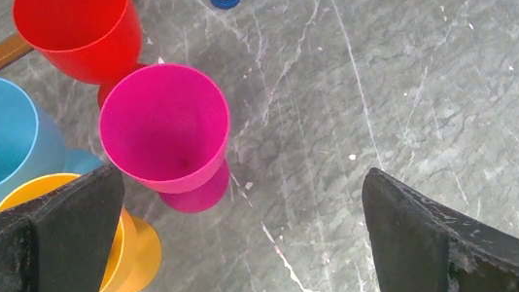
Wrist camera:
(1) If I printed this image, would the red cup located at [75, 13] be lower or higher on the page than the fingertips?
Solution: The red cup located at [75, 13] is higher in the image.
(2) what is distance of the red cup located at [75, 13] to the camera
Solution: It's roughly 35.4 cm from the lens.
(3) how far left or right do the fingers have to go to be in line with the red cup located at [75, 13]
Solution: That's 15.1 cm to the left.
